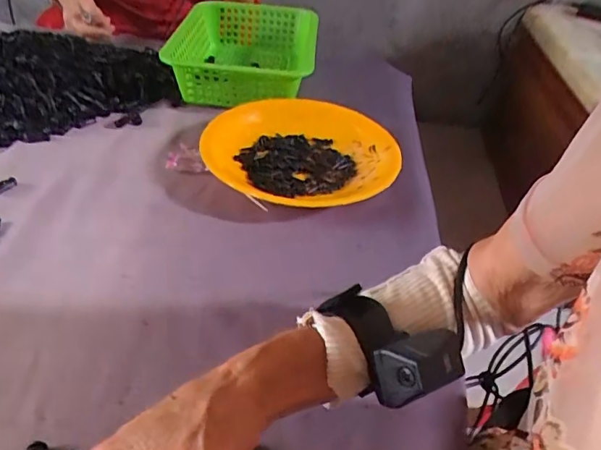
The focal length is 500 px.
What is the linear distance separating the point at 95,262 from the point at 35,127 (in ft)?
0.931

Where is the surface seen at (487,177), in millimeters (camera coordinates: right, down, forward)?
(702, -178, 1865)

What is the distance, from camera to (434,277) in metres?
0.365

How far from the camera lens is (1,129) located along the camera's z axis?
0.632 meters

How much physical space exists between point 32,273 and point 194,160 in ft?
0.776

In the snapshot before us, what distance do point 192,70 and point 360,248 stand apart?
0.341 meters

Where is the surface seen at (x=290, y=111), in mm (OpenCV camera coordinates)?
(-15, -162, 708)

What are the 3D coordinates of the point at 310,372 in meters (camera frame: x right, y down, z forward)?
(0.006, 0.087, 0.291)

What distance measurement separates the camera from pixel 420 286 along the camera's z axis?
360 millimetres

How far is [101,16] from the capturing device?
871mm

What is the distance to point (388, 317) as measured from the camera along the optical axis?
1.072ft

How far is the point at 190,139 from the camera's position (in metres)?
0.750

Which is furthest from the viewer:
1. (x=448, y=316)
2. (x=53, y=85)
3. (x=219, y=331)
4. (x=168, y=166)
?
(x=53, y=85)

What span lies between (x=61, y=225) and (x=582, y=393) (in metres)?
0.473

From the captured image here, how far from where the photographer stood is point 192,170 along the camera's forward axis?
62.4 centimetres

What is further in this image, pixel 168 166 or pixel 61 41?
pixel 61 41

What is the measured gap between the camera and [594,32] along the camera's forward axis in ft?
4.201

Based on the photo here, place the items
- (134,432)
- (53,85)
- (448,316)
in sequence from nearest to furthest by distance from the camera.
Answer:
1. (134,432)
2. (448,316)
3. (53,85)

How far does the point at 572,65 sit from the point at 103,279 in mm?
1222

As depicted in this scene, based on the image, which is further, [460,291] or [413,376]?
[460,291]

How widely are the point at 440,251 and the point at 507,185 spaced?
1.456 m

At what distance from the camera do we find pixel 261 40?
0.927 metres
